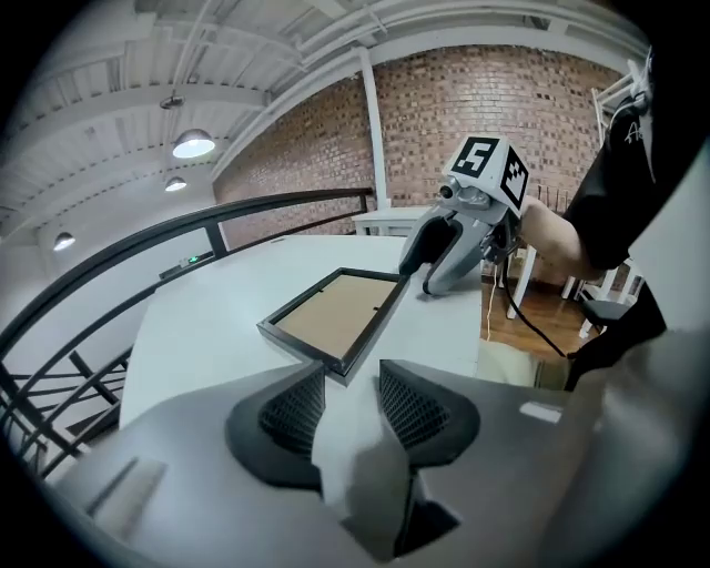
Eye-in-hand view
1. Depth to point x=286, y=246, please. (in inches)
22.0 inches
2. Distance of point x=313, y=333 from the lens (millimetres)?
144 millimetres
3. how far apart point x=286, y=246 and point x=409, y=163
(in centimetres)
160.4 centimetres
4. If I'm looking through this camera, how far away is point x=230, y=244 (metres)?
4.429 metres
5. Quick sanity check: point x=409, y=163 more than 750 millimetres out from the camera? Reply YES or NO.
YES
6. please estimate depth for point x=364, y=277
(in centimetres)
24.5 centimetres
